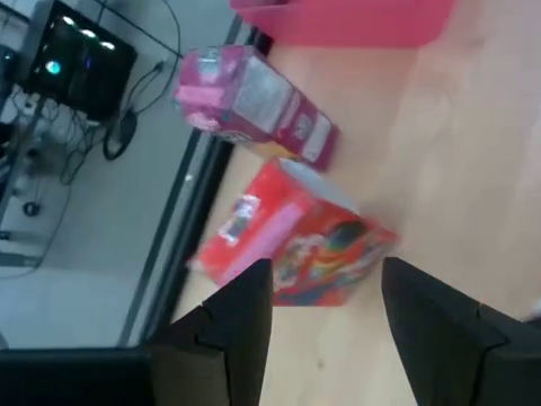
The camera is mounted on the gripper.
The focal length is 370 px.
1. Does steering the gripper right carry it away from the carton @ [239, 100]? Write 1 for yes and 0 for no.
1
2. Down or up in the image: which way moves the gripper away from the carton @ [239, 100]?
Down.
